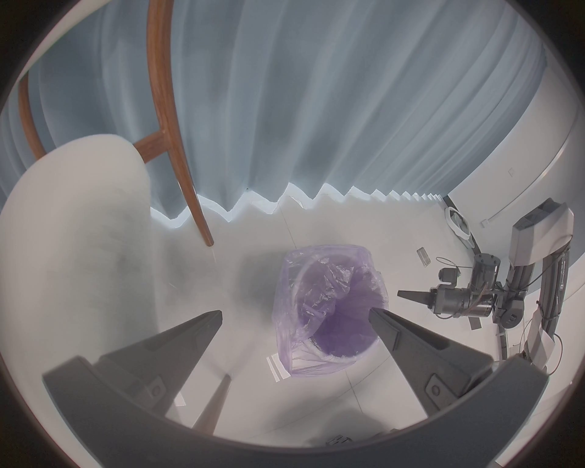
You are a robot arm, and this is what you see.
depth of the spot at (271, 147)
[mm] 438 mm or so.
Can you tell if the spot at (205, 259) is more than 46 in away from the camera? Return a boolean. False
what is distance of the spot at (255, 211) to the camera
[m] Approximately 0.623 m.
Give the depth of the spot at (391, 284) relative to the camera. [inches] The depth is 25.5 in.
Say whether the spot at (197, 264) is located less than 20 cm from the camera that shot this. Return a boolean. False
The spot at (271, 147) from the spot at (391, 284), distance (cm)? 75.6 cm or so.
